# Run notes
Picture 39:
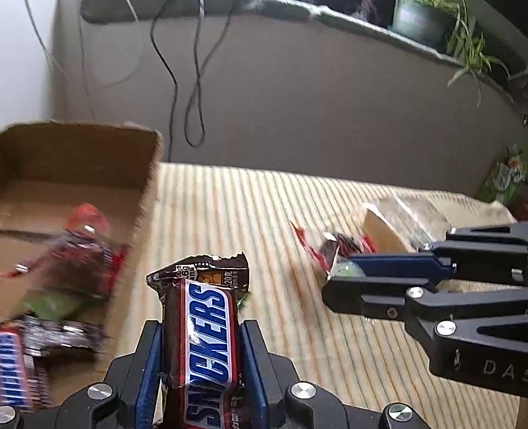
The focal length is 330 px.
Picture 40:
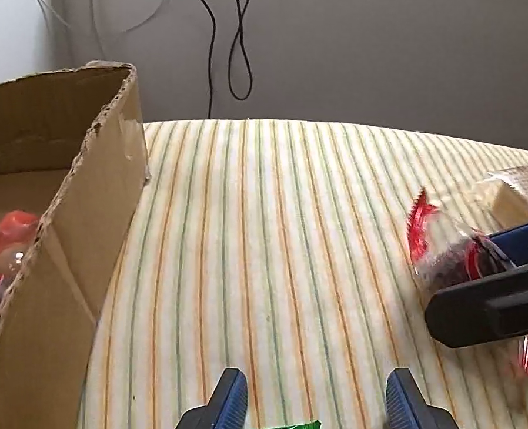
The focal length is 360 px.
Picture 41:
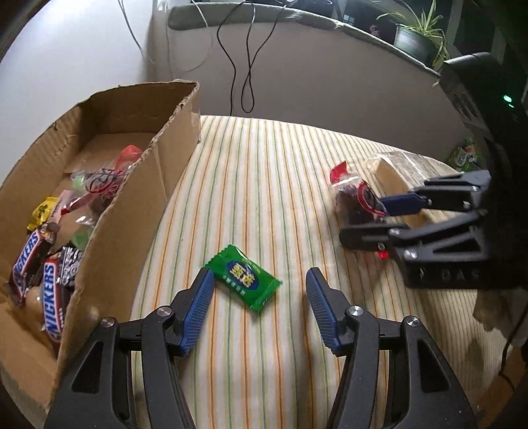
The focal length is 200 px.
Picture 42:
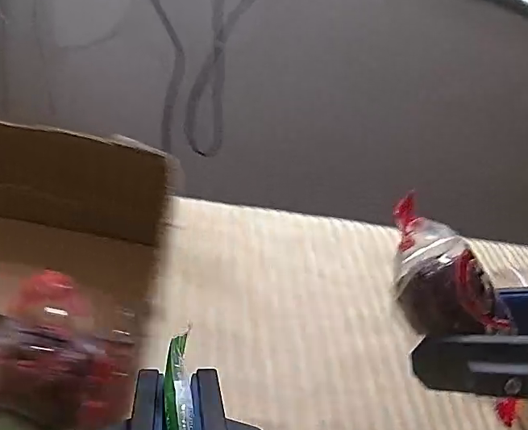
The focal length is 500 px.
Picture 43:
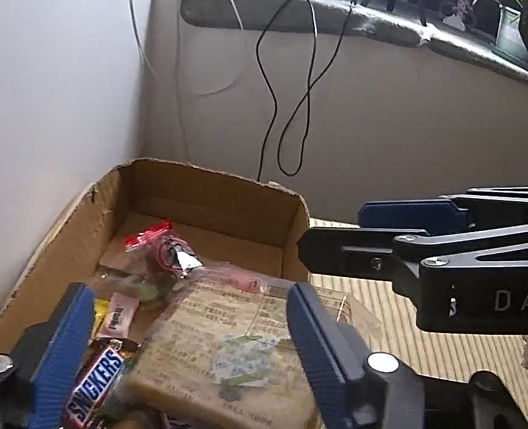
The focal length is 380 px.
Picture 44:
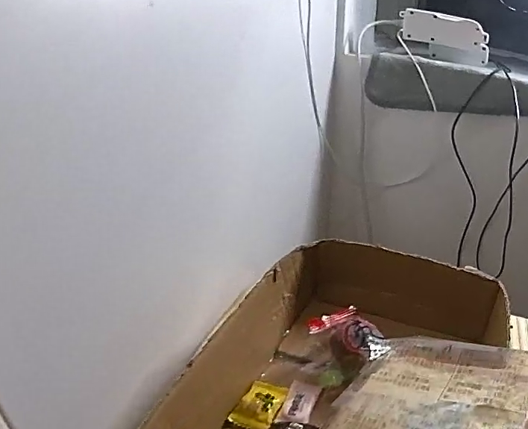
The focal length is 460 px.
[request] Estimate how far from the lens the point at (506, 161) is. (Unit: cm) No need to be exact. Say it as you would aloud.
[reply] sixty-one centimetres
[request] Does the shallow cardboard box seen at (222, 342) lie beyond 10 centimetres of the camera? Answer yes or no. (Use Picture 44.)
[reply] yes
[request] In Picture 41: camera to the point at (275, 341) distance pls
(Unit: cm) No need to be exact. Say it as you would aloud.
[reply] ten centimetres
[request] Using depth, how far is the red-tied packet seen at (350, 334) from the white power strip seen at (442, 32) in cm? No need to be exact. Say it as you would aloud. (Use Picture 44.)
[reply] fifty-five centimetres
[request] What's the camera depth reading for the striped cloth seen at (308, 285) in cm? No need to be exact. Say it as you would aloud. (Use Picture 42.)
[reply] thirty centimetres
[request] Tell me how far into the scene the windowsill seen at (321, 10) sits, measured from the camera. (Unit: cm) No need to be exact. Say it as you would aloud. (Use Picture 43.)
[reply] fifty-five centimetres
